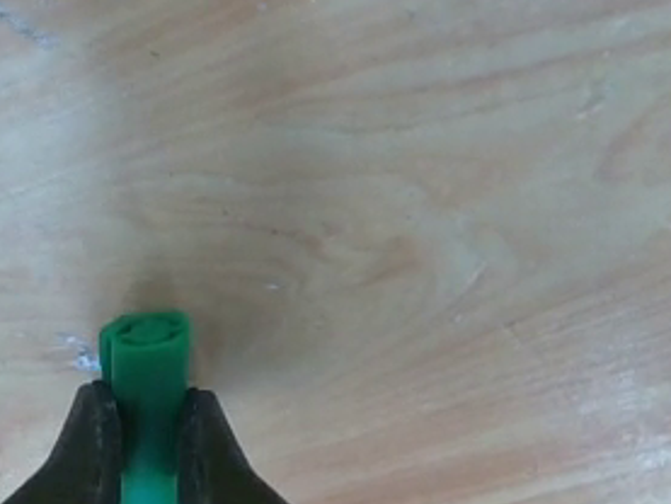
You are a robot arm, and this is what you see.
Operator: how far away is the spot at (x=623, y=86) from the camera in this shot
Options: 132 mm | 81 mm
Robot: 132 mm
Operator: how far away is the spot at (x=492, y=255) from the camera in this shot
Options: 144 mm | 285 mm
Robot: 144 mm
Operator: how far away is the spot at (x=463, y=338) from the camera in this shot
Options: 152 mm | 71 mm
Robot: 152 mm
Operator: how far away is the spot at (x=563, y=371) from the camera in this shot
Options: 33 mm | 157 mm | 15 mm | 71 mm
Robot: 157 mm
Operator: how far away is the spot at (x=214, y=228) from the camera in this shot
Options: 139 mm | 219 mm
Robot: 139 mm
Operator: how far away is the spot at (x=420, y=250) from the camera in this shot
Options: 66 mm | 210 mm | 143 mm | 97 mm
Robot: 143 mm
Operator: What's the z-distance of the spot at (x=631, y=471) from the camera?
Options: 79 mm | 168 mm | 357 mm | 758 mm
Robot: 168 mm
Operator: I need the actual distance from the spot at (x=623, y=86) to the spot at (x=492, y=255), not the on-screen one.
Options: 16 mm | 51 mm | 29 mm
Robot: 29 mm
